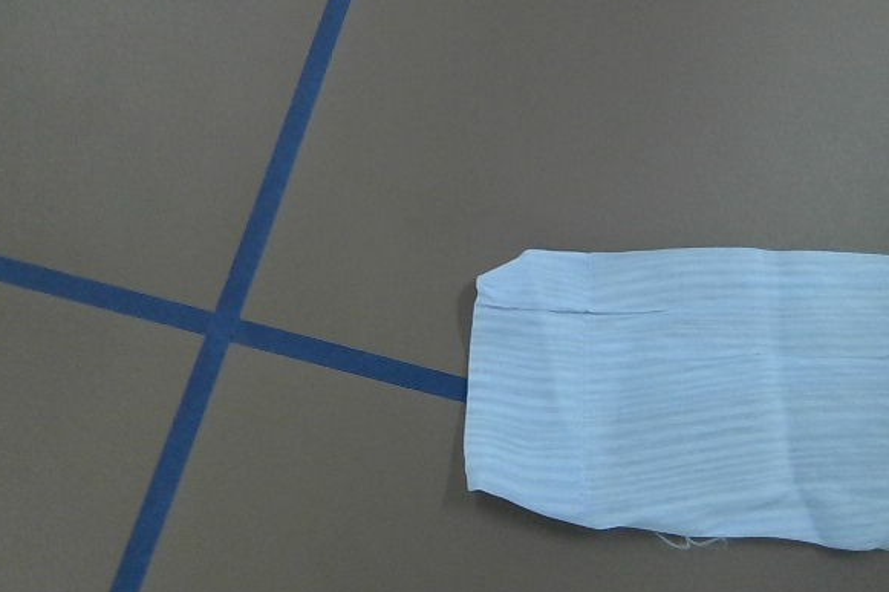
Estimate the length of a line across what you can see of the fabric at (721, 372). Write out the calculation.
Physical size ≈ 12.2 cm
Opposite edges: (710, 535), (730, 248)
Apparent size = √((730 - 710)² + (535 - 248)²) = 288 px
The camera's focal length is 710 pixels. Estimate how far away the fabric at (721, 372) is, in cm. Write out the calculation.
Distance from the camera = focal length × physical size / apparent size = 710 × 12.2 / 288 = 30.1 cm
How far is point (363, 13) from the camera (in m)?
0.33
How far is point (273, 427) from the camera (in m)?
0.28
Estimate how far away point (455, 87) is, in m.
0.32
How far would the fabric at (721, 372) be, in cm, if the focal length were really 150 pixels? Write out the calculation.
Distance from the camera = focal length × physical size / apparent size = 150 × 12.2 / 288 = 6.4 cm
